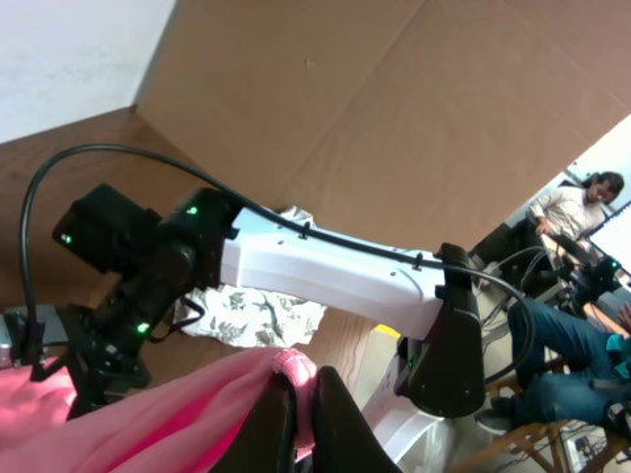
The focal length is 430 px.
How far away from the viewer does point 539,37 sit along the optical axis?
745mm

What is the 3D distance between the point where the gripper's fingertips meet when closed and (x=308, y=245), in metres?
0.264

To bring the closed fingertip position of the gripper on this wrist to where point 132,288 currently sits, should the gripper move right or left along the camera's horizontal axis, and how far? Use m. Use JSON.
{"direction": "left", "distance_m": 0.162}

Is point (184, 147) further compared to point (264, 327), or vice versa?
point (184, 147)

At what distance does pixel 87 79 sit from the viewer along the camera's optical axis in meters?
0.825

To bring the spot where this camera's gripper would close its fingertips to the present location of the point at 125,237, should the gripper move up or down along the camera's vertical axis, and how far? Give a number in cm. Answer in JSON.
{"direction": "up", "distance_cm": 3.3}

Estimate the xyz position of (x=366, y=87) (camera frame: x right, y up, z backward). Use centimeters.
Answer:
(10.0, 29.9, -85.8)

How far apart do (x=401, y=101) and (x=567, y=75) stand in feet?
0.933

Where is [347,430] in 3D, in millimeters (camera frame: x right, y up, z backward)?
(5, -29, -65)

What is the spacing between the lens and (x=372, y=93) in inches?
33.86

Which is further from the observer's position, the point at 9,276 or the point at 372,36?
the point at 372,36

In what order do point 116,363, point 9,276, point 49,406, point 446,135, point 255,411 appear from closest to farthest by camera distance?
point 255,411, point 116,363, point 49,406, point 9,276, point 446,135

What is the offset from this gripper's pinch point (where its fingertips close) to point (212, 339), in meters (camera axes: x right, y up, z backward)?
(-0.173, -0.144, -0.633)

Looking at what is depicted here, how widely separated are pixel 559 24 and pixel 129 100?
35.75 inches

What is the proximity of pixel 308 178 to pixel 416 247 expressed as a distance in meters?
0.290

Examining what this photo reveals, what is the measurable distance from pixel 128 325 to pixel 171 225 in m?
0.116

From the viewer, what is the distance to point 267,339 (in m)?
0.775

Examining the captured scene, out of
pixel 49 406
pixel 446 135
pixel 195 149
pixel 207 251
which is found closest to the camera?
pixel 207 251

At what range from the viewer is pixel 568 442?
1765 millimetres

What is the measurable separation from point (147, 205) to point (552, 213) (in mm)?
3097

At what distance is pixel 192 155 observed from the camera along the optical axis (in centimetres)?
104.1

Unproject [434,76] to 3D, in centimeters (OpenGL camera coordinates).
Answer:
(22.5, 30.3, -81.7)

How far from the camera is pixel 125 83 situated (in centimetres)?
95.0

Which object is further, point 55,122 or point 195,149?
point 195,149

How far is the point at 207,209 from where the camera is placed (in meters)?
0.366

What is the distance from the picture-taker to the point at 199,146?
1025 millimetres

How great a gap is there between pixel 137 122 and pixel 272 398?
106.9 centimetres
